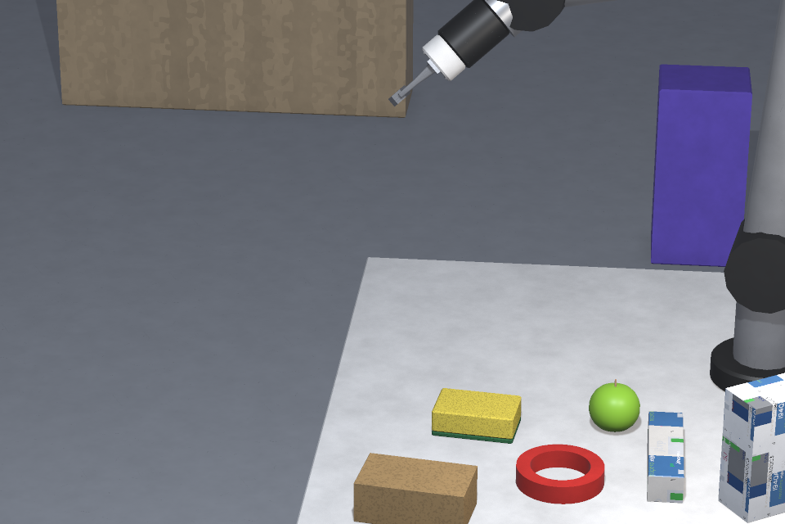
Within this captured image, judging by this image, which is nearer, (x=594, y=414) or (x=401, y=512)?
(x=401, y=512)

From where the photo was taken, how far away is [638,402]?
314.7 centimetres

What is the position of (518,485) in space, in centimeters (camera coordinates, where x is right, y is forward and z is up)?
(15.7, 302.7, -28.0)

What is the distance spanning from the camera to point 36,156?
5.957 meters

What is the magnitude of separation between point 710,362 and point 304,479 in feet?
4.293

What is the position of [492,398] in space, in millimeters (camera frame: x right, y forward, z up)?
(131, 3171, -178)

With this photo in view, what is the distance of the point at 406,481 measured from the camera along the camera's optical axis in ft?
9.622

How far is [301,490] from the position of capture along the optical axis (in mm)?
4447

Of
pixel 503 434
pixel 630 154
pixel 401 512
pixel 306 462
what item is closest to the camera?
pixel 401 512

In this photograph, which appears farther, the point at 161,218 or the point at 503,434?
the point at 161,218

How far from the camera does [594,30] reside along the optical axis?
6.854 m

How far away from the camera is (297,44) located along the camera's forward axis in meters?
6.155

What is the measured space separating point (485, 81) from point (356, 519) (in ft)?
11.868

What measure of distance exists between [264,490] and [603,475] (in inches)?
59.73

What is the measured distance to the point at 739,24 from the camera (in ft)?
22.653

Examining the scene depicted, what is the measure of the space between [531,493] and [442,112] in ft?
10.878

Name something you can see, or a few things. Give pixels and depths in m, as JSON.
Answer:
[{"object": "box", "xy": [665, 457], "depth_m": 3.025}, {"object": "sponge", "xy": [476, 415], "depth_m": 3.128}]

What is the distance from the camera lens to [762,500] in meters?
2.947
